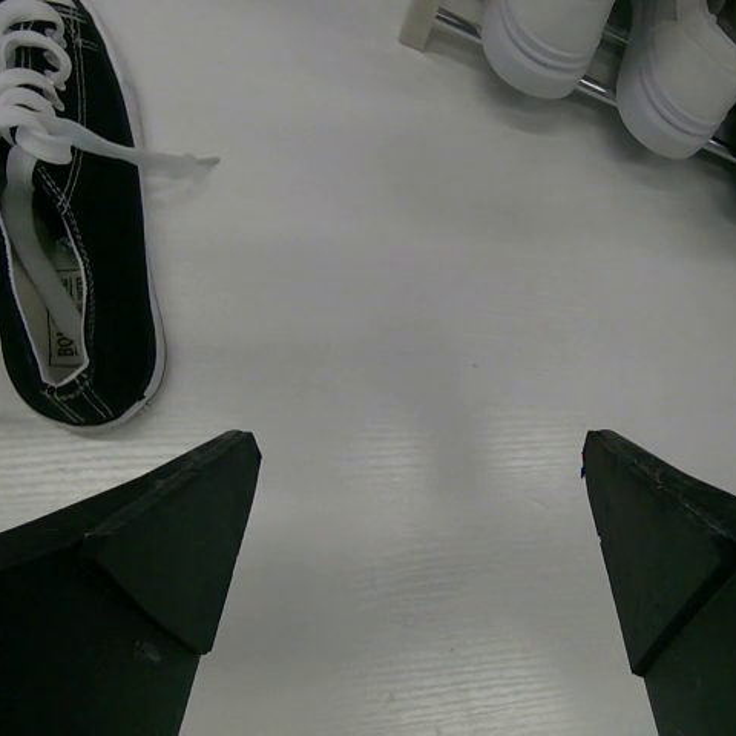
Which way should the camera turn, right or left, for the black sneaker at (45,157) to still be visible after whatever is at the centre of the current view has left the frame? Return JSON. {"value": "left"}
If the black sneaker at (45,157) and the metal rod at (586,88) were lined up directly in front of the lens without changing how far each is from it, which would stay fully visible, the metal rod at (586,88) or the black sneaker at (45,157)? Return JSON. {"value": "the black sneaker"}
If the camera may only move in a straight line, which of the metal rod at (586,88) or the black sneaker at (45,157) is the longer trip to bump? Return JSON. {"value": "the metal rod"}
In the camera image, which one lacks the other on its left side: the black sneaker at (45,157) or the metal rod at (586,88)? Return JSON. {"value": "the black sneaker"}
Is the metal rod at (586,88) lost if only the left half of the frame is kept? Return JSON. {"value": "yes"}
